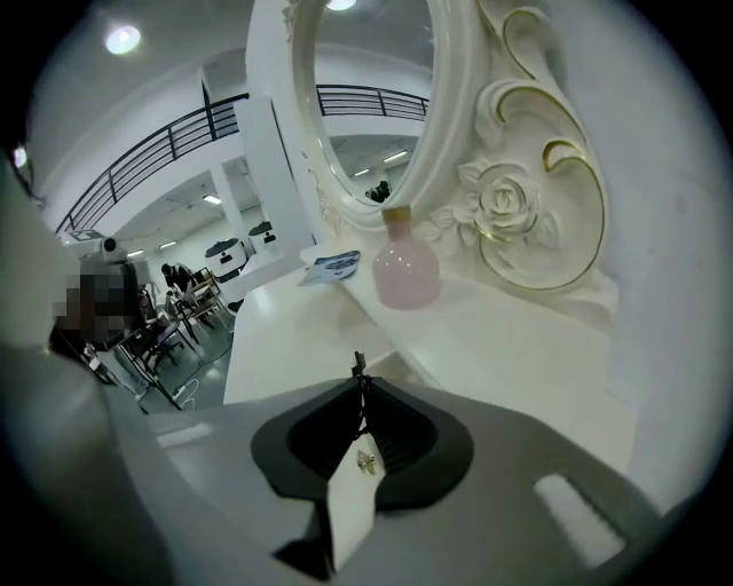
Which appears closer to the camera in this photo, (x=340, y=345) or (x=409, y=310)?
(x=409, y=310)

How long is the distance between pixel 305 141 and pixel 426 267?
0.54 metres

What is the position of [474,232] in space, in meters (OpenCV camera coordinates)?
(0.115, -0.061, 0.162)

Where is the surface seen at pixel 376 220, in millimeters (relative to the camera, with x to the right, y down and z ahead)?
(17, -130, 306)

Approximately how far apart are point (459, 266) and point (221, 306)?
227.5 centimetres

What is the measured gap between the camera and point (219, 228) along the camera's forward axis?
391.5 cm

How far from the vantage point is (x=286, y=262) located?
115.5cm

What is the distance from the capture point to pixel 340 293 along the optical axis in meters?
0.45

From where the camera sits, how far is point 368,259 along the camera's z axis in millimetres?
344

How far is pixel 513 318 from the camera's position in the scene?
0.14 meters

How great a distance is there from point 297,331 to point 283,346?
0.04 m

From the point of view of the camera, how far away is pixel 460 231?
0.18 metres

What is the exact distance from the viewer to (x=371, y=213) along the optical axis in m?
0.32

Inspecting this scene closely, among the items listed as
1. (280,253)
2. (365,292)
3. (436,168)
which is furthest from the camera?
(280,253)

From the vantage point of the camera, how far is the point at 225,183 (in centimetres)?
207.2

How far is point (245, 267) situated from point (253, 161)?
80.2cm

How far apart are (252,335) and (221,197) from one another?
3187 mm

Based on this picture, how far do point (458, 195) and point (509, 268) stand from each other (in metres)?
0.09

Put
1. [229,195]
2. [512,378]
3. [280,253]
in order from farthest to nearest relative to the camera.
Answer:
[229,195]
[280,253]
[512,378]

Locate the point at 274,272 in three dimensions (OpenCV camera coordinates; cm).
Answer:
(-66.1, -12.3, 114.0)

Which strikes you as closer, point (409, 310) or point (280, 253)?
point (409, 310)

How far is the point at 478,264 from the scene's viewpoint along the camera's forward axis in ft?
0.58

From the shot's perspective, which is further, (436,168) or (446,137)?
(436,168)
